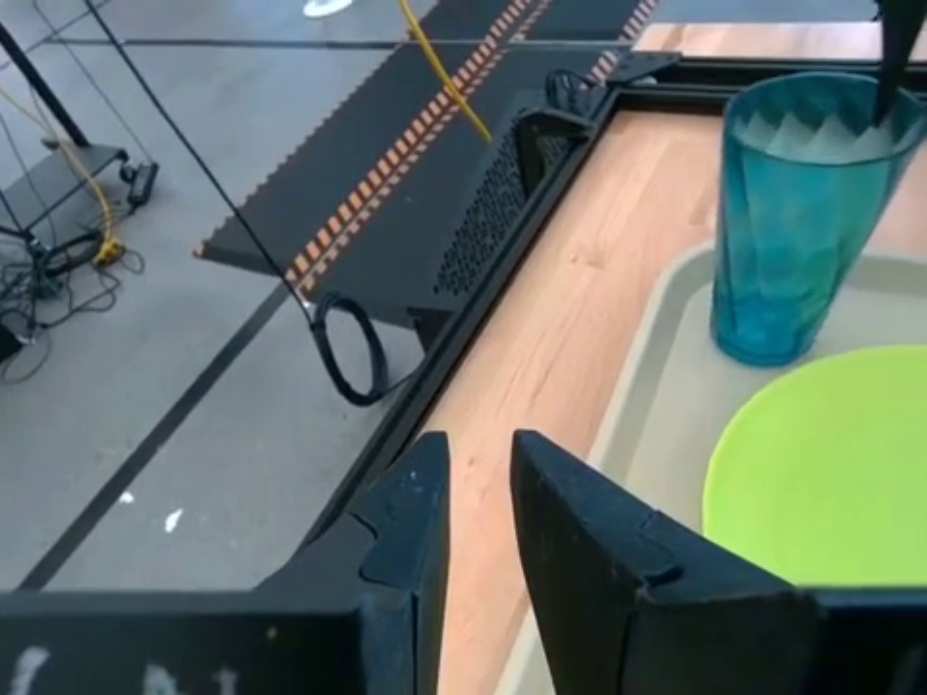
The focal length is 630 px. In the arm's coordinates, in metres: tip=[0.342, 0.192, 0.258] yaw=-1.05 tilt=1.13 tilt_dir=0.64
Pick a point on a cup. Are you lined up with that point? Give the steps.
Cup: pixel (825, 176)
Spot straight below the gripper: below the picture
Error right in the picture ≈ 0.151 m
Error up in the picture ≈ 0.197 m
Picture right, in the arm's axes = (cos(yaw), sin(yaw)) = (cos(-1.05), sin(-1.05)) = (0.498, -0.867)
Picture up, in the arm's axes = (-sin(yaw), cos(yaw)) = (0.867, 0.498)
Move = error right × picture right + error up × picture up = 0.151 × (0.498, -0.867) + 0.197 × (0.867, 0.498) = (0.246, -0.033) m
Target = tip + move = (0.342, 0.192) + (0.246, -0.033) = (0.588, 0.159) m
Length of the move = √(0.246² + (-0.033)²) = 0.248 m
Lined up (within 0.02 m)? 0.248 ≥ 0.02, so no
